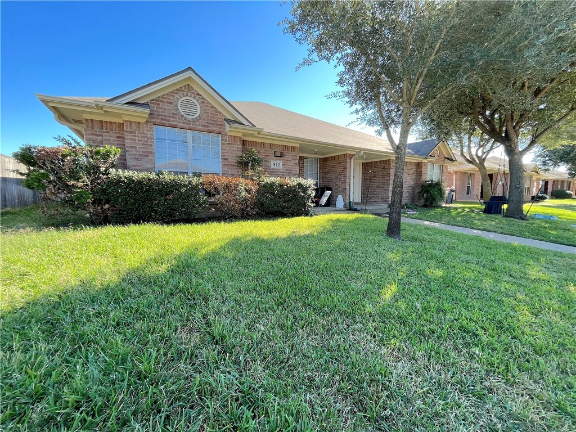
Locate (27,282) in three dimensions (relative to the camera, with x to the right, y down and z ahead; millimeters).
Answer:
(-2799, 716, 2344)

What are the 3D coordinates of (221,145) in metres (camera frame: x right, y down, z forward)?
(-2.47, -2.64, 8.16)

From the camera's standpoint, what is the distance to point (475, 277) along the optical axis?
3221mm

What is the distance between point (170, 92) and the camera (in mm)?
7098

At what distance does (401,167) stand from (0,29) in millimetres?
8444

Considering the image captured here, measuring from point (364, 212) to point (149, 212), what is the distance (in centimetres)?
862

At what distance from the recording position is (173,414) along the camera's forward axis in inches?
47.7

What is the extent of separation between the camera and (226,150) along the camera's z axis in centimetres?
826

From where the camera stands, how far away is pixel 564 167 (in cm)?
2339

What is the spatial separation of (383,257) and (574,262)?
3.76m

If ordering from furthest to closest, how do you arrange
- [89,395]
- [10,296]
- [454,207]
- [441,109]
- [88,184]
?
[454,207] > [441,109] > [88,184] > [10,296] > [89,395]

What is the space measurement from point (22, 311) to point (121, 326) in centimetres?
90

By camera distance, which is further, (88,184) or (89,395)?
(88,184)

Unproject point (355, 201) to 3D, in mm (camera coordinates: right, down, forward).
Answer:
(4311, -956, 14000)

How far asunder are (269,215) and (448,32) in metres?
6.65

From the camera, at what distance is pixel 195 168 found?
7.74 m

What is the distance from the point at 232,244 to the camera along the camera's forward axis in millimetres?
4176

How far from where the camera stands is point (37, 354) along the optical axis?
149 cm

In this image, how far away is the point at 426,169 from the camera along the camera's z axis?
1439 centimetres

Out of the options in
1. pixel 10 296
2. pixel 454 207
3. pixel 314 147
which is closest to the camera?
pixel 10 296

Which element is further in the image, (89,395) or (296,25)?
(296,25)

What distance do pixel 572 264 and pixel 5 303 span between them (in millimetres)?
8123

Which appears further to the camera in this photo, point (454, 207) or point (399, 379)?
point (454, 207)
